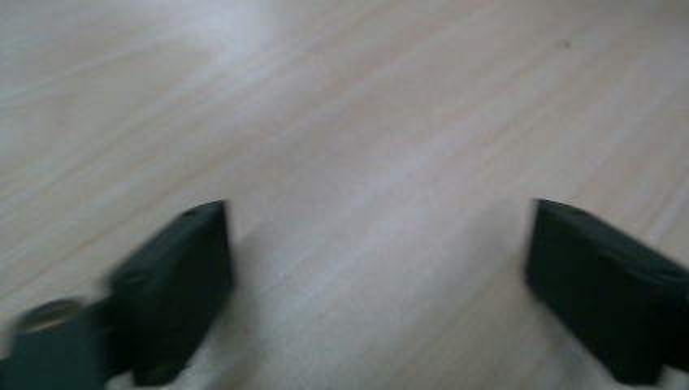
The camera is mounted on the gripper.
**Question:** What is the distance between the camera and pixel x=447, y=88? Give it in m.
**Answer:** 0.138 metres

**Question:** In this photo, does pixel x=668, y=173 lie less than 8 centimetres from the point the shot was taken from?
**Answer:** no

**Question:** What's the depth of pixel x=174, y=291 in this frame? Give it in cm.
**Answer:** 6.2 centimetres

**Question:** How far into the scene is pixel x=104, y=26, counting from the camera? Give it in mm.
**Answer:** 156 millimetres

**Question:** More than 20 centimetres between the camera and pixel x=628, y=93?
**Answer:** no

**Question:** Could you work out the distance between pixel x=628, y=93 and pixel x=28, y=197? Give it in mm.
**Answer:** 219 millimetres

